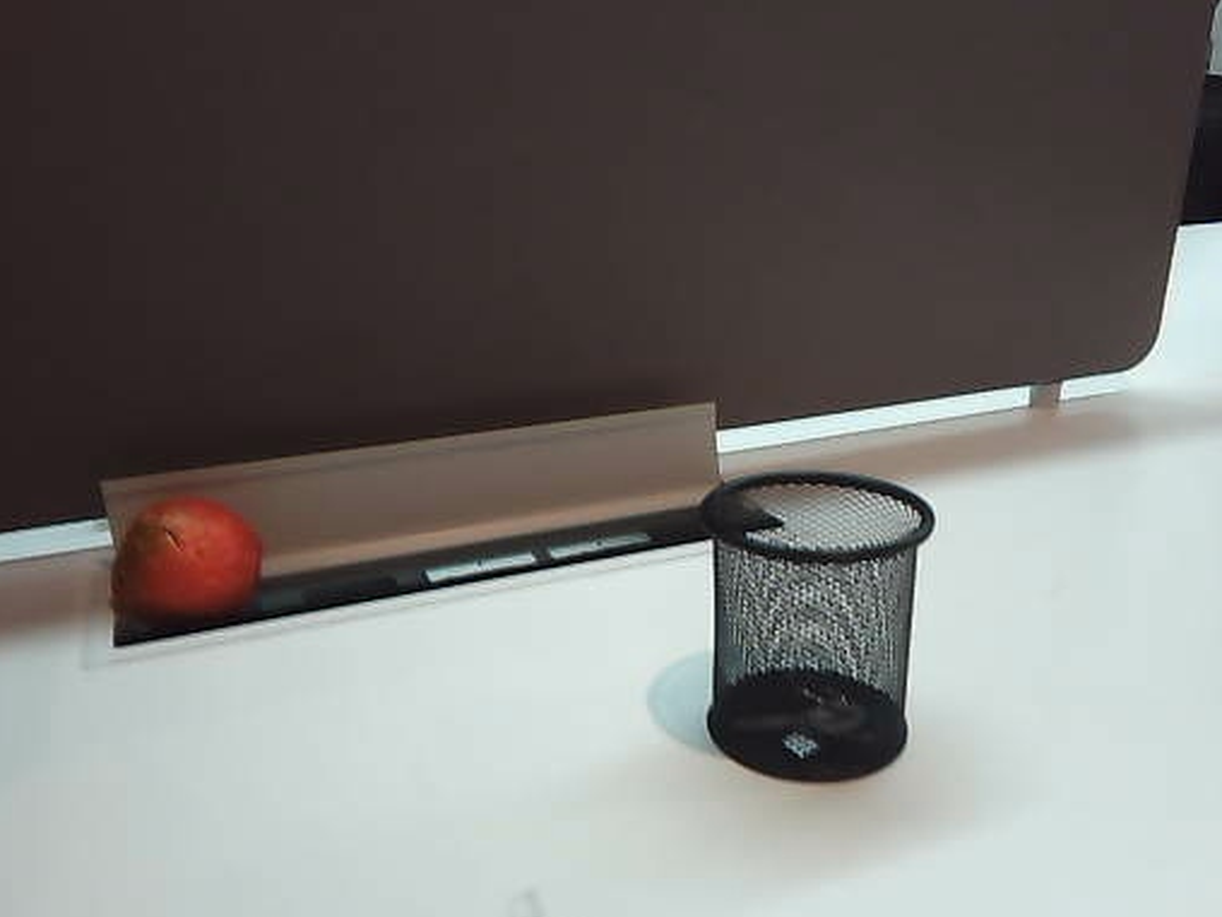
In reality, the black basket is 0.074 m wide.
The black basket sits 0.410 m from the camera.
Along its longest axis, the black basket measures 0.127 m.
